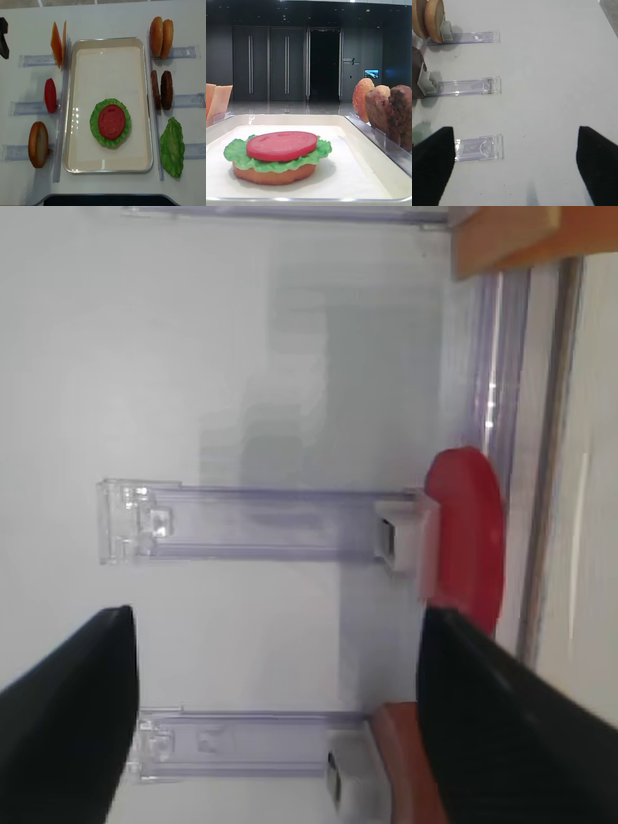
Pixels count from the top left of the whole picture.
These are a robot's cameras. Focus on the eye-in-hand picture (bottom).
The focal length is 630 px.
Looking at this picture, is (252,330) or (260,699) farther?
(260,699)

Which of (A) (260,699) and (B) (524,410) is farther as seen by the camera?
(A) (260,699)

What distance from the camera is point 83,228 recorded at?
0.260 m

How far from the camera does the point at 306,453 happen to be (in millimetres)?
290

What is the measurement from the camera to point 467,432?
29.5 cm

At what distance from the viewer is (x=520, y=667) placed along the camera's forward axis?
0.318 ft

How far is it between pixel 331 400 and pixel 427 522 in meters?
0.073

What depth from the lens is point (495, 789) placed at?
8.8 centimetres

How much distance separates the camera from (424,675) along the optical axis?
0.384 ft

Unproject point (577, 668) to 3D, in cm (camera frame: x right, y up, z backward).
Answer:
(13.4, -7.7, -33.0)

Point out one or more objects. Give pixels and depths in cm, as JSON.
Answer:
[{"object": "tomato slice", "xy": [469, 536], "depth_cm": 23.3}]

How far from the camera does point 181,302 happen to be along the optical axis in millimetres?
270

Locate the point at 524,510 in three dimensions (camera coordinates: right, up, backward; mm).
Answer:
(102, 2, -306)

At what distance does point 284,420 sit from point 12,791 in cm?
23.2

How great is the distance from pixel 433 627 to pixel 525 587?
22.2 centimetres

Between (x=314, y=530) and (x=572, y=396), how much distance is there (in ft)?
0.435

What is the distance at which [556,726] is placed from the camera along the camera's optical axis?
80 millimetres

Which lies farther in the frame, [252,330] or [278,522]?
[278,522]
